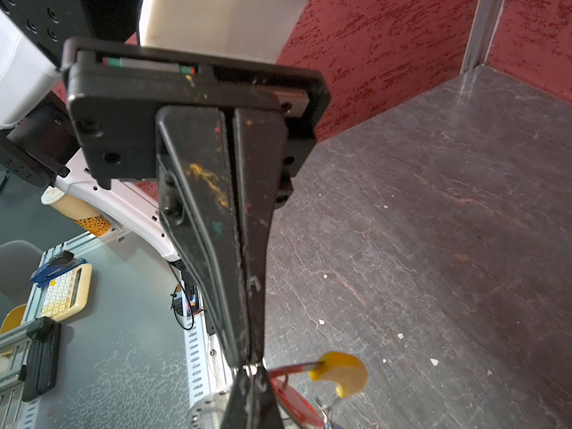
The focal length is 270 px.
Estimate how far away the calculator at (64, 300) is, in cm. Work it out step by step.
True size ≈ 12.2 cm
Edge pixels: (60, 320), (71, 269)
Apparent size = √((71 − 60)² + (320 − 269)²) = 52 px
Distance = focal length × true size / apparent size = 270 × 12.2 / 52 = 63.3 cm
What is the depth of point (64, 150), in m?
0.349
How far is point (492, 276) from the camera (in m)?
0.404
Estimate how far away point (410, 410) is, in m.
0.352
